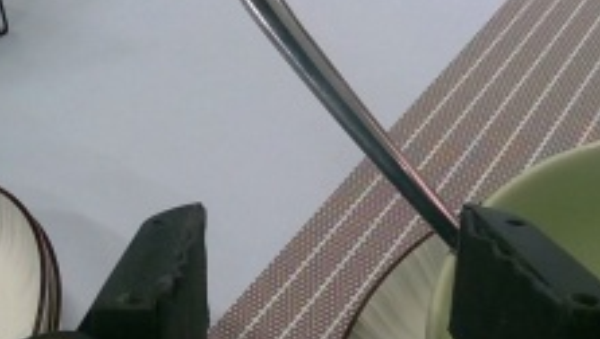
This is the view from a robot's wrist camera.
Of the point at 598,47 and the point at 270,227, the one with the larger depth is the point at 598,47.
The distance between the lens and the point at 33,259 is 0.21 metres.
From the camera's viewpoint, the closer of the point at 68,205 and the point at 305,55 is the point at 305,55.
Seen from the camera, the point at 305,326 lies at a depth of 0.21 metres.
